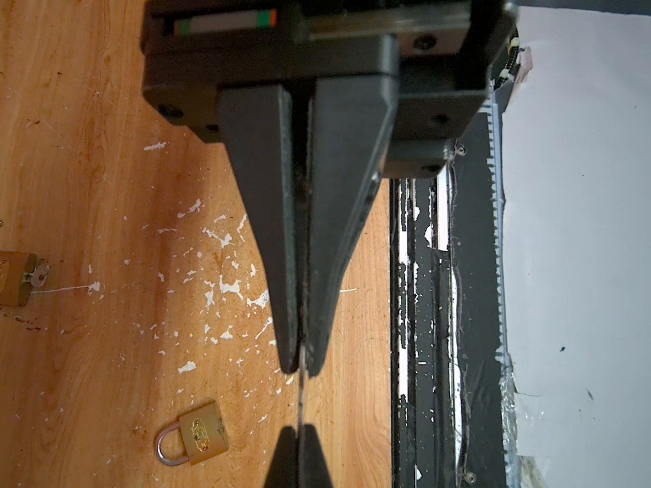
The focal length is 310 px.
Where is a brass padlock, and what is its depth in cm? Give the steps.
Position in the image: (201, 425)
Opposite edges: (156, 452), (224, 425)
Apparent size = √((224 - 156)² + (452 - 425)²) = 73 px
True size ≈ 8.1 cm
Depth = focal length · true size / apparent size = 310 · 8.1 / 73 = 34.4 cm
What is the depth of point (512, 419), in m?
0.344
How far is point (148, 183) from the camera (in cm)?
38.1
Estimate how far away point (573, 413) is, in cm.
34.6
